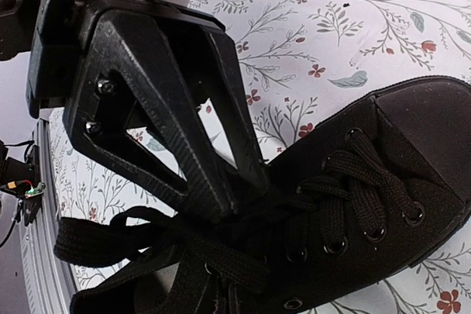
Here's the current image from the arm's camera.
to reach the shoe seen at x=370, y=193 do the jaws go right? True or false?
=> true
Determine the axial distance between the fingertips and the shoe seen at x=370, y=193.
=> 1.0 centimeters ahead.
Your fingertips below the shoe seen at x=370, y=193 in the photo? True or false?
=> True.
